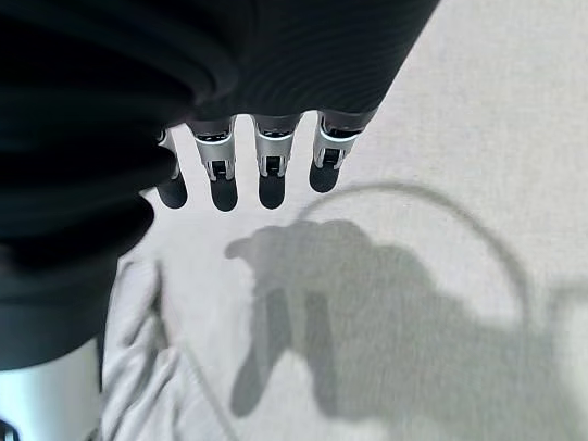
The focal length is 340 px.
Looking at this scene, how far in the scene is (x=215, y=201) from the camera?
16.4 centimetres

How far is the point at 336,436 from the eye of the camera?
204 mm

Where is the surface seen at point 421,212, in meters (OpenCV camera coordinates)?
(0.084, -0.005, 0.241)

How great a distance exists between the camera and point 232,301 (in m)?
0.242

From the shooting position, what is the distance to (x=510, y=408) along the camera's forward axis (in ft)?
0.651

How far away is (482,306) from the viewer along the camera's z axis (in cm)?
21.8

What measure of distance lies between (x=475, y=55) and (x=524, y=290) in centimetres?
17.2

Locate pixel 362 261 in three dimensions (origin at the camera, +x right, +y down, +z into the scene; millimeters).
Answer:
(46, 28, 238)

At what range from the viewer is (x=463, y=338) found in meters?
0.214

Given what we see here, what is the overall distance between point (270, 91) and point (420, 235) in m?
0.184

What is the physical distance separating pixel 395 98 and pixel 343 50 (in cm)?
22.0

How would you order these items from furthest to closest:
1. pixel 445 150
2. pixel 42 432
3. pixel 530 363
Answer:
pixel 445 150 → pixel 530 363 → pixel 42 432

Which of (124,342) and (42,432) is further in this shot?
(124,342)

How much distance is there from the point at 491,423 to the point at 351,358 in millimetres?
78

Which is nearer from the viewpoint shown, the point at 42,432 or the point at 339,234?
the point at 42,432

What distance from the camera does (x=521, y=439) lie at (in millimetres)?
192

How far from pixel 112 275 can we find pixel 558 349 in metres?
0.238

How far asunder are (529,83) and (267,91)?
0.249 m

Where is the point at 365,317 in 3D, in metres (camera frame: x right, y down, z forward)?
(0.045, 0.062, 0.225)

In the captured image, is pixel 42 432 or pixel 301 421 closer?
pixel 42 432

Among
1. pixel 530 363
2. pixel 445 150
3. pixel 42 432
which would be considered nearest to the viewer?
pixel 42 432

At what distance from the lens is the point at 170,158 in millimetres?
64

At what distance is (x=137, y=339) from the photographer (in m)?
0.235
